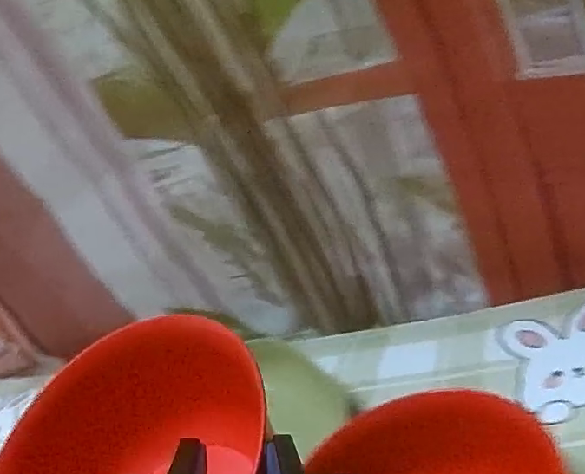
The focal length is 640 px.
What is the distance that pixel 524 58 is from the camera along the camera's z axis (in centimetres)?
34.3

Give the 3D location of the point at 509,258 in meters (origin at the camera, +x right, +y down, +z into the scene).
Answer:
(0.143, 0.012, 0.415)

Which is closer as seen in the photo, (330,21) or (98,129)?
(330,21)

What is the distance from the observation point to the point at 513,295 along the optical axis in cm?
43.1

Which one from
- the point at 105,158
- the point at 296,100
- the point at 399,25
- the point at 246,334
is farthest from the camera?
the point at 246,334

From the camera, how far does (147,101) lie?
40.8 centimetres

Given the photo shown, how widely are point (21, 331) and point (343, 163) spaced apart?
361 mm

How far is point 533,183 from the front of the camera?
38.1 centimetres

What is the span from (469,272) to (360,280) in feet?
0.260

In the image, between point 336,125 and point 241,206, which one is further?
point 241,206

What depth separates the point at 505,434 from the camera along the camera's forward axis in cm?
25.0

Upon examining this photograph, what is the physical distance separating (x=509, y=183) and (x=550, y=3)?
0.373 feet

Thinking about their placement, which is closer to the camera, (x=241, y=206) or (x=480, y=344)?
(x=480, y=344)

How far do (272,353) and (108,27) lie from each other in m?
0.225

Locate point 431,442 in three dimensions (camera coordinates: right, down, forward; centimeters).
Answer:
(6.3, 8.9, 27.3)

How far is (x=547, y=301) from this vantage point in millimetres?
391

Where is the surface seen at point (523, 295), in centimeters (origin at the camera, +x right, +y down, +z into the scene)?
(15.9, 3.8, 42.7)

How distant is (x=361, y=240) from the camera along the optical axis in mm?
444

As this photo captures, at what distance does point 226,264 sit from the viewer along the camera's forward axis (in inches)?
19.07

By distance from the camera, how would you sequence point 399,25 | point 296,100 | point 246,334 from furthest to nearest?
point 246,334 → point 296,100 → point 399,25

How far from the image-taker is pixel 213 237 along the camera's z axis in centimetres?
46.9

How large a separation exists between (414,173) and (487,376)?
131mm

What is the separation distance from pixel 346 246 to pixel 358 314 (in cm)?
6.4
